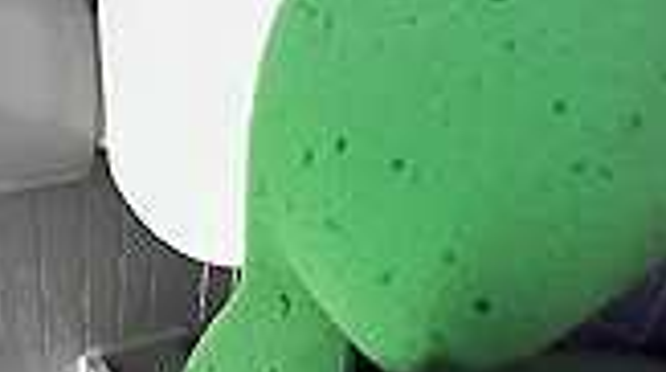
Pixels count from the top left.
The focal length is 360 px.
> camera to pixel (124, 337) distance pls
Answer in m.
~0.915 metres
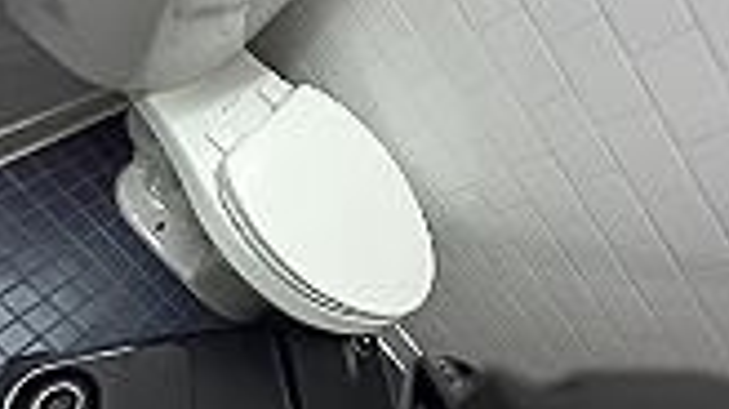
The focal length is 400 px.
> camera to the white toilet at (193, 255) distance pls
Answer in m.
~0.939 metres
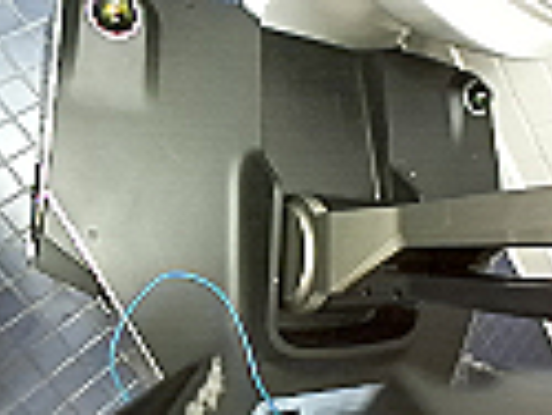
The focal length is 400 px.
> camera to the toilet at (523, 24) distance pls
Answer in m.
~0.462 metres
